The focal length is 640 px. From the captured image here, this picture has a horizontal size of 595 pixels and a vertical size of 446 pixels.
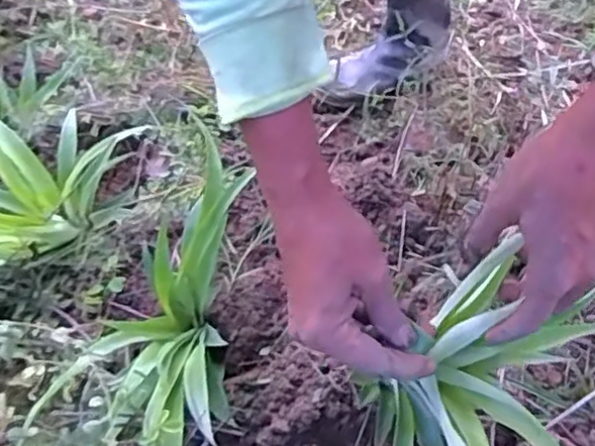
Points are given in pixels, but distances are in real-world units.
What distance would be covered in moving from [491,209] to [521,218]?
0.028 metres

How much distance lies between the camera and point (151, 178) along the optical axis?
1016mm

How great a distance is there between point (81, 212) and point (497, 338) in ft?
2.339

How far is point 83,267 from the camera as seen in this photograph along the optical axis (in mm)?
927

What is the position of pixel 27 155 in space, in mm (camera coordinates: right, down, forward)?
(-377, -100, 985)

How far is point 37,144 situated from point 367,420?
71.6 centimetres

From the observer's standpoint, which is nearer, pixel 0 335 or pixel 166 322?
pixel 0 335

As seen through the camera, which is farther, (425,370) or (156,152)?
(156,152)

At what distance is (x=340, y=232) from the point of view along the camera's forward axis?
0.405m

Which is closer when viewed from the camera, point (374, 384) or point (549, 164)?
point (549, 164)

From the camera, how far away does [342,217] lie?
1.333ft

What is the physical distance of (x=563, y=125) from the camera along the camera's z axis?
344 millimetres

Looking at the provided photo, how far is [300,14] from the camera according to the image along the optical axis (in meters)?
0.394

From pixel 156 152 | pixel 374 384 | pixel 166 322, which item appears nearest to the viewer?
pixel 374 384

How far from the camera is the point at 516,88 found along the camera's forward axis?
989 mm

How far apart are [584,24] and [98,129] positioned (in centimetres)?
82.8

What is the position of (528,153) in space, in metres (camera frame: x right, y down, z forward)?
(0.137, -0.041, 0.359)

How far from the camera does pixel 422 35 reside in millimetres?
982

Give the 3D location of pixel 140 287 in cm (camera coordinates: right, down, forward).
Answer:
(-19.5, 7.9, 87.9)

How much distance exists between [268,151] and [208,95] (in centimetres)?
67.9

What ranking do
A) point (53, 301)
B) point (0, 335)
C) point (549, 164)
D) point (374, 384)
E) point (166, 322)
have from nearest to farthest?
point (549, 164)
point (374, 384)
point (0, 335)
point (166, 322)
point (53, 301)

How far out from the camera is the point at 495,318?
423 mm
